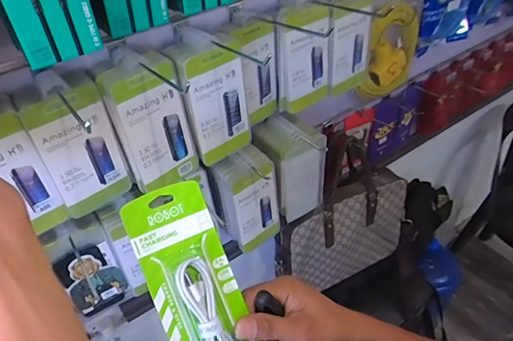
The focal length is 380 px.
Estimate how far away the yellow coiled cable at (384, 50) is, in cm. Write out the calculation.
Opposite edges: (402, 1), (379, 97)
Physical size ≈ 20.9 cm
Size in the image = √((402 - 379)² + (97 - 1)²) = 99 px
Depth = focal length · physical size / size in the image = 380 · 20.9 / 99 = 80.2 cm
